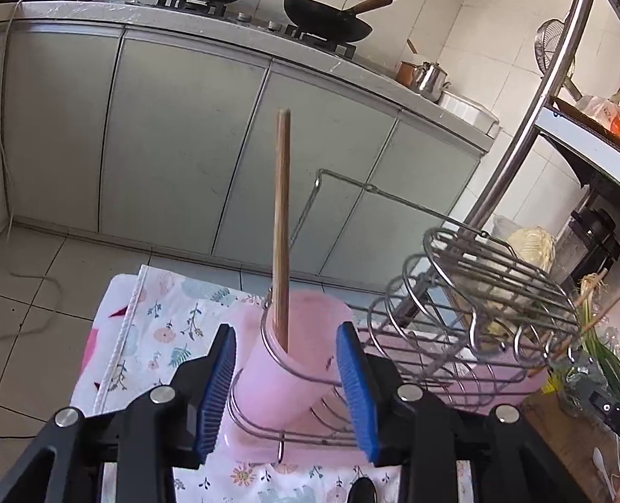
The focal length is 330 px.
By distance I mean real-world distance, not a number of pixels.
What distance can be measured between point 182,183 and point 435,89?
95.5 centimetres

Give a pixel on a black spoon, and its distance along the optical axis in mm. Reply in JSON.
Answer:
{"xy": [362, 502], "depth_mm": 240}

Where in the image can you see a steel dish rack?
(462, 307)

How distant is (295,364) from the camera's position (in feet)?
0.556

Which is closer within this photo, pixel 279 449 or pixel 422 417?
pixel 422 417

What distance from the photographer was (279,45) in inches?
27.38

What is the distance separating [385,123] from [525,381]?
81.7 centimetres

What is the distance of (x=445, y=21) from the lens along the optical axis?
3.809ft

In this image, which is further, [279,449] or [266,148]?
[266,148]

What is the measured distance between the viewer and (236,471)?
242 mm

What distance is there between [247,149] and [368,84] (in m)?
0.376

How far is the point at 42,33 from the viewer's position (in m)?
0.498

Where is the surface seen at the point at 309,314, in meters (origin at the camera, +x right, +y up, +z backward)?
(0.000, -0.038, -0.197)

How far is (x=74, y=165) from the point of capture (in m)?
0.760

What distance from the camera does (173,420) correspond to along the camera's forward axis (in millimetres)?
69

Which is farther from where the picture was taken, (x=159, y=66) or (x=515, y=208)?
(x=515, y=208)

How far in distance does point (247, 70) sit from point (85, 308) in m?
0.783

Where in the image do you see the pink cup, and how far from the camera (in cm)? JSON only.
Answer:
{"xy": [291, 361], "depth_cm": 17.0}

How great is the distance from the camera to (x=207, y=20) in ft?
2.022

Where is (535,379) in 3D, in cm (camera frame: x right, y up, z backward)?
(20.5, -11.4, -23.1)
